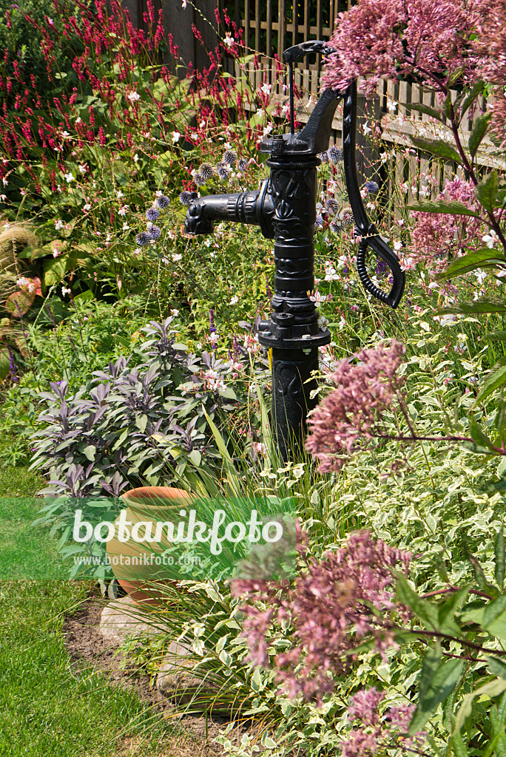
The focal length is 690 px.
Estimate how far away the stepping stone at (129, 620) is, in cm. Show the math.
Edge pixels: (100, 632), (147, 618)
Actual size ≈ 17.1 cm
Apparent size = √((147 − 100)² + (632 − 618)²) = 49 px
Depth = focal length × actual size ÷ apparent size = 690 × 17.1 ÷ 49 = 240.8 cm
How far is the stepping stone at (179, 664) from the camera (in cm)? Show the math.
Edge pixels: (170, 642), (170, 696)
Actual size ≈ 15.9 cm
Apparent size = 696 − 642 = 54 px
Depth = focal length × actual size ÷ apparent size = 690 × 15.9 ÷ 54 = 203.2 cm
